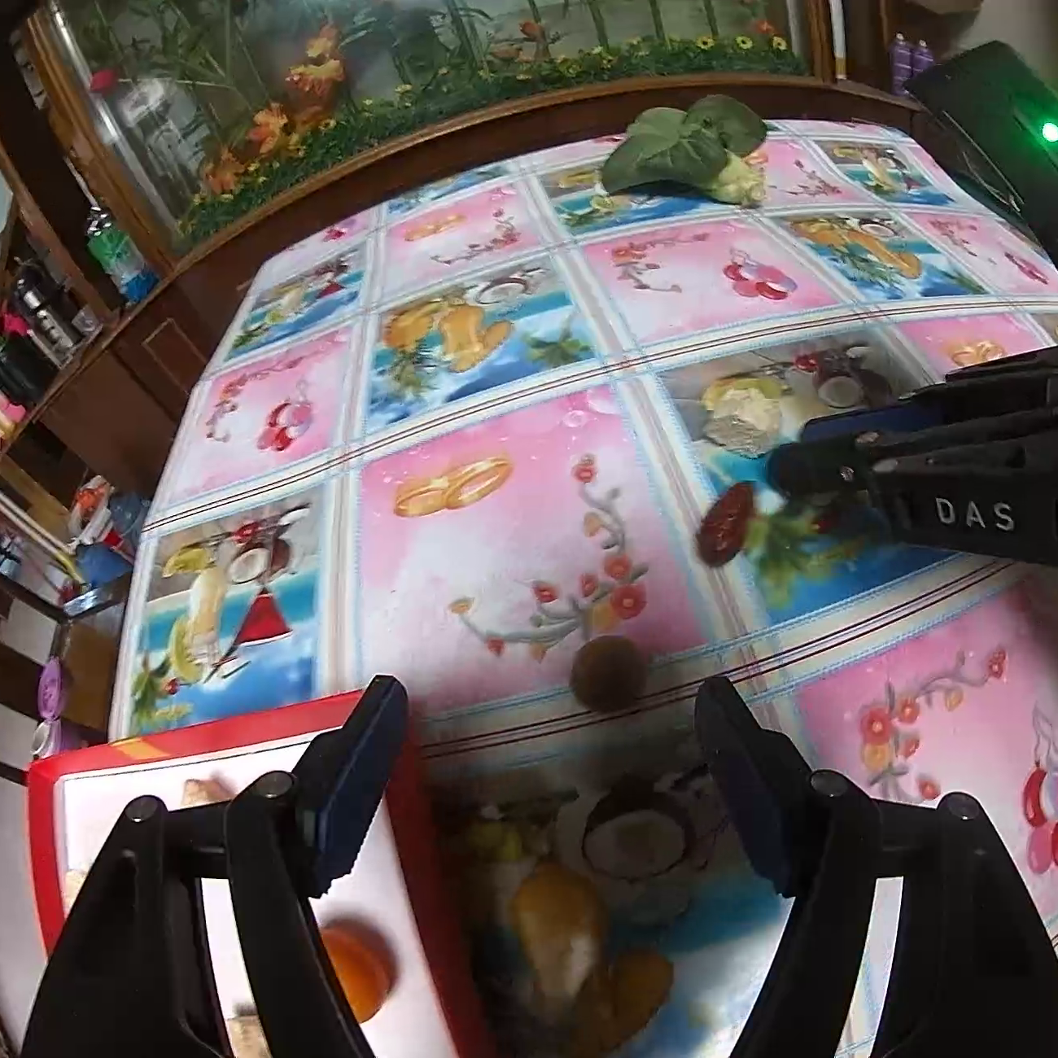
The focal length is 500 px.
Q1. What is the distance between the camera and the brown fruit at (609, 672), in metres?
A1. about 0.142 m

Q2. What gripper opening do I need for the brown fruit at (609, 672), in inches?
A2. about 0.9 in

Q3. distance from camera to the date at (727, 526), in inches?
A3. about 6.9 in

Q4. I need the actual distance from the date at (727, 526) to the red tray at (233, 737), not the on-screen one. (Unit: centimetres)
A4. about 19.2 cm

